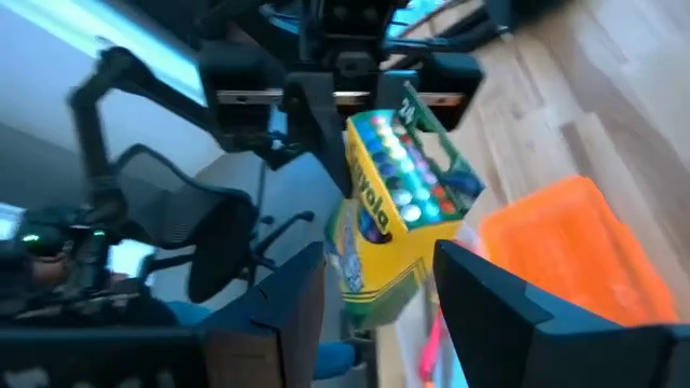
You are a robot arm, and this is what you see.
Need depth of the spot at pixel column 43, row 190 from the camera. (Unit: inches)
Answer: About 112in.
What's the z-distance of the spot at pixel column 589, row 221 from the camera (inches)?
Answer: The camera is 15in from the spot at pixel column 589, row 221.
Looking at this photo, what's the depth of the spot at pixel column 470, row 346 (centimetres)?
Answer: I'd estimate 8cm.
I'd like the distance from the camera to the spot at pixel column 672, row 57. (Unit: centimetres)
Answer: Looks like 41cm.
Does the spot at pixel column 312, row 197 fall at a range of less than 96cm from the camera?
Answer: No.
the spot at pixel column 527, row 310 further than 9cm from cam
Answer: No.
